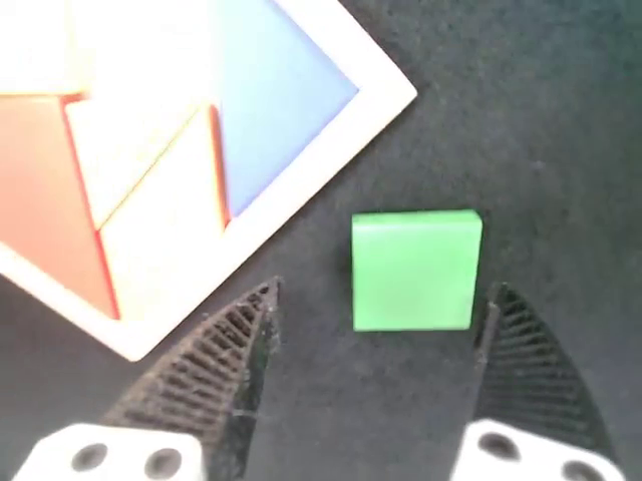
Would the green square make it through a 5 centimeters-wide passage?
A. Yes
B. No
A.
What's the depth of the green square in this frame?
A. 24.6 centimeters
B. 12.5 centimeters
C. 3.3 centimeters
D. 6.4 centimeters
B.
